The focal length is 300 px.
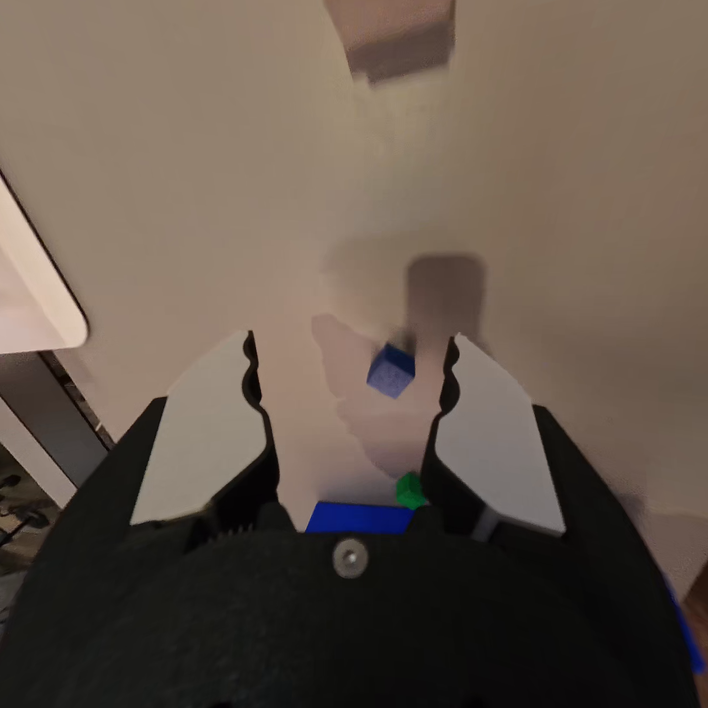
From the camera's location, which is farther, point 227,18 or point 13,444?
point 13,444

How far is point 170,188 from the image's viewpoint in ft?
0.641

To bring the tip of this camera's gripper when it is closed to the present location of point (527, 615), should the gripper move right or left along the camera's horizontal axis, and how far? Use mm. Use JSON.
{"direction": "right", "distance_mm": 26}

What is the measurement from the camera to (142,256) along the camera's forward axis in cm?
22.1

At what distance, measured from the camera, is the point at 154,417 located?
79 mm

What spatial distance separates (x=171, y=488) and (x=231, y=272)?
0.602 feet

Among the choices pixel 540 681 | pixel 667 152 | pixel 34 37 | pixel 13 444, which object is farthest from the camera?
pixel 13 444

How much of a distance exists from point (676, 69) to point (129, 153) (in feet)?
0.964

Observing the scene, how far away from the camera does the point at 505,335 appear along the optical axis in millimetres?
204

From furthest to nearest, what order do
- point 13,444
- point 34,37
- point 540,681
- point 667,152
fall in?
point 13,444 → point 34,37 → point 667,152 → point 540,681

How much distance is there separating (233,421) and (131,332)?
0.241 meters

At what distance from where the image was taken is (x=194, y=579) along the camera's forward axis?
4.6cm

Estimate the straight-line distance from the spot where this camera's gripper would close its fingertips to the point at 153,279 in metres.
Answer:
0.181

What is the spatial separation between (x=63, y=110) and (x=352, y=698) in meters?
0.302

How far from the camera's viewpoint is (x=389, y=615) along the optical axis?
43mm

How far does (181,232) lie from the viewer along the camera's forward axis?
20.8cm

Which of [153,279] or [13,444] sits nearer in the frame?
[153,279]

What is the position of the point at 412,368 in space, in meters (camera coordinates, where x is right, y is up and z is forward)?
(0.041, -0.010, 0.209)

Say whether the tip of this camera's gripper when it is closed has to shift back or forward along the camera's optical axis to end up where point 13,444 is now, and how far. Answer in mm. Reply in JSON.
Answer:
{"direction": "forward", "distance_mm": 224}

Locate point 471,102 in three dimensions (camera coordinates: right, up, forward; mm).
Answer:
(60, 128, 152)

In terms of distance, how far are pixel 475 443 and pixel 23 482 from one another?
2988 mm

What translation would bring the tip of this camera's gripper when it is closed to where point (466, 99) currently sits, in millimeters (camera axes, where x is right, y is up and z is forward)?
(58, 120, 8)

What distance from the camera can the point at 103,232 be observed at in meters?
0.218

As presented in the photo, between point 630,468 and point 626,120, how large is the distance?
9.49 inches

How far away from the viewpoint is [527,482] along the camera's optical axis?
0.218 feet

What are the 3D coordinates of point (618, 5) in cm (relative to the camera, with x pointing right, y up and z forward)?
(11.5, 15.1, 12.9)

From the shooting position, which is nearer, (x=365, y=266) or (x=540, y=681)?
(x=540, y=681)
